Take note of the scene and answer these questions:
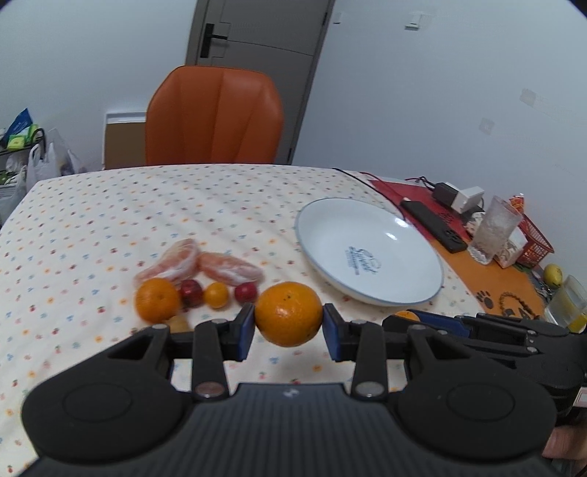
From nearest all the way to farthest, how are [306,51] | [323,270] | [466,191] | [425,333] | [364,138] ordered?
[425,333], [323,270], [466,191], [364,138], [306,51]

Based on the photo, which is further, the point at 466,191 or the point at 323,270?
the point at 466,191

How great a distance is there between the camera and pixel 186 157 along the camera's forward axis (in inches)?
35.93

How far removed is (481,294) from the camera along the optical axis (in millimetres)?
374

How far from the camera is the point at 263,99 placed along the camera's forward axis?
85.3cm

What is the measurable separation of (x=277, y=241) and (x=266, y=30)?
1718 millimetres

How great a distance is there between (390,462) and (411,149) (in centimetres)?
121.3

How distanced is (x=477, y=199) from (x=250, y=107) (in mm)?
795

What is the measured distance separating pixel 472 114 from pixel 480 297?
29.29 inches

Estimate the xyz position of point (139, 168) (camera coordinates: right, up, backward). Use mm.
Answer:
(-276, 140, -434)

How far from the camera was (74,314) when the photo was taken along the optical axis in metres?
0.198

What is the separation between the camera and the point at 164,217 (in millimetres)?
346

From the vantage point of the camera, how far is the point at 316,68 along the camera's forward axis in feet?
5.371

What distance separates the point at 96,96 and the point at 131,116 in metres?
0.313

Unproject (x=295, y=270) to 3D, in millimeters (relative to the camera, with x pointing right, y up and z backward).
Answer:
(6, -30, -321)

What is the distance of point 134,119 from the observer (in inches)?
53.57

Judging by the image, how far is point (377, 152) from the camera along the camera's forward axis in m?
1.240

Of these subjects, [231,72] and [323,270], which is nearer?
[323,270]

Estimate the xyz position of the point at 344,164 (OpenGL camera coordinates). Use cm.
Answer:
(31.3, 46.0, -150.4)

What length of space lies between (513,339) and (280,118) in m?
0.895

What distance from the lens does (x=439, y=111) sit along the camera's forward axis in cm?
86.5

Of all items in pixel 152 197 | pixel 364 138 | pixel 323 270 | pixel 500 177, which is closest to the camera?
pixel 323 270

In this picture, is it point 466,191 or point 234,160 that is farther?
point 234,160
